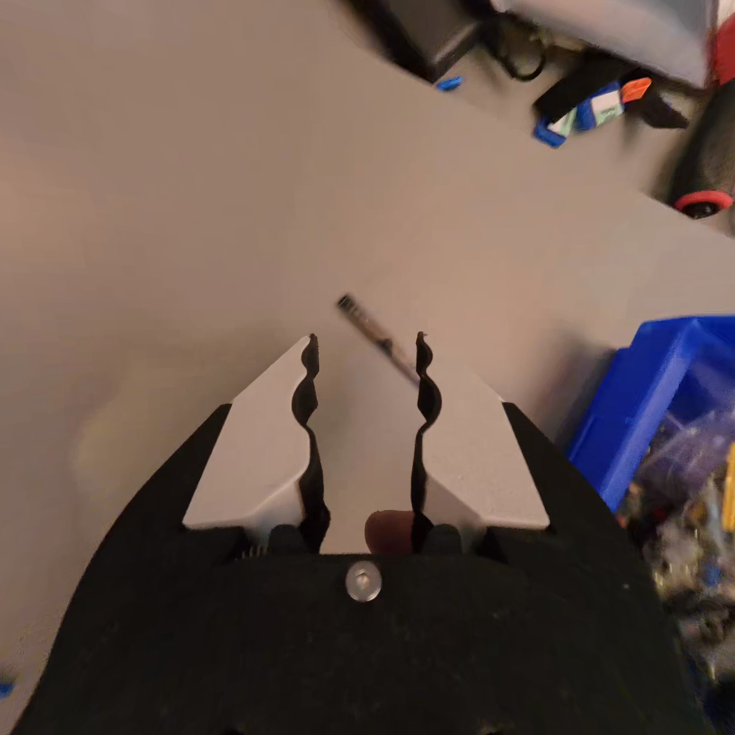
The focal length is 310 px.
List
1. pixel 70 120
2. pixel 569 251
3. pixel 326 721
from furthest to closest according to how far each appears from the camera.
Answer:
1. pixel 569 251
2. pixel 70 120
3. pixel 326 721

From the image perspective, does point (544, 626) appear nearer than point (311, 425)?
Yes

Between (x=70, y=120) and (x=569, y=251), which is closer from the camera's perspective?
(x=70, y=120)

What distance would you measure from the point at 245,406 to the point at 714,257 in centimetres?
33.2

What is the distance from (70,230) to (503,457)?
0.747ft

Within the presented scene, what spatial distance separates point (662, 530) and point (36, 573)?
0.336 metres

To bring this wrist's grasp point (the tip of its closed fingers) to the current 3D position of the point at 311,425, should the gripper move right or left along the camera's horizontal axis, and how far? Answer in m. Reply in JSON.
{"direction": "left", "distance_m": 0.035}

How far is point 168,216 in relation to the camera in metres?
0.169

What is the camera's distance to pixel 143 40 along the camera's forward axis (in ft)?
0.528

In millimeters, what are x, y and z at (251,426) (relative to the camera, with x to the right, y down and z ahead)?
(-31, 16, 83)

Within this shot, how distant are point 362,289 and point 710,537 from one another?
21.6 cm

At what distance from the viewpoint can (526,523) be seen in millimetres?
62

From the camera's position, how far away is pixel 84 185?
6.35 inches

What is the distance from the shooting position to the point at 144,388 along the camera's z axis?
0.565 ft

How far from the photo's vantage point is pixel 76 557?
17.2 centimetres

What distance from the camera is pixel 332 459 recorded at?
0.629 feet

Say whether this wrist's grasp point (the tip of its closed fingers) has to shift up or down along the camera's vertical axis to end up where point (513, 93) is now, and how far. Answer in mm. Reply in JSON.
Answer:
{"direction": "up", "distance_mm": 172}

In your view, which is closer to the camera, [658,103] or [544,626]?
[544,626]

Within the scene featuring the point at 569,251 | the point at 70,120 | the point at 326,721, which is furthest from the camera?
the point at 569,251

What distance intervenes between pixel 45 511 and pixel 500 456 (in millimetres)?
235

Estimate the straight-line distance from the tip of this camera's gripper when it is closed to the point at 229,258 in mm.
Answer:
94

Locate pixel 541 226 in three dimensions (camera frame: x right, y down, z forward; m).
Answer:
(0.115, -0.093, 0.203)

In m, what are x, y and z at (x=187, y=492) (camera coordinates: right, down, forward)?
(-0.039, 0.027, 0.067)

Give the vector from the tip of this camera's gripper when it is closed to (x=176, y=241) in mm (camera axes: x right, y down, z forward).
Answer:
(-106, -55, 18)

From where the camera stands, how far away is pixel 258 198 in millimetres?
175

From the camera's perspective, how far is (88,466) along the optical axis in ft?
0.559

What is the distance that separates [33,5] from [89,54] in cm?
3.0
